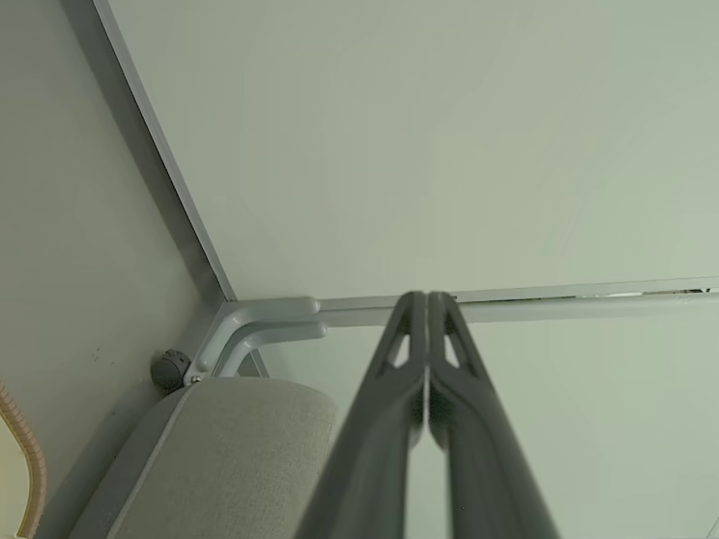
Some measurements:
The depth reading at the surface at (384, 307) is 91.8 centimeters.
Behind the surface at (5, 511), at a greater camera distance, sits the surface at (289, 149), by 33.0 centimeters.
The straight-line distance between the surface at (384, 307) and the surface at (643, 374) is 56.2 centimeters.
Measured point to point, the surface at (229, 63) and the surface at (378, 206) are 29.5 centimeters apart.
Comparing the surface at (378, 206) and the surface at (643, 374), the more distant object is the surface at (643, 374).
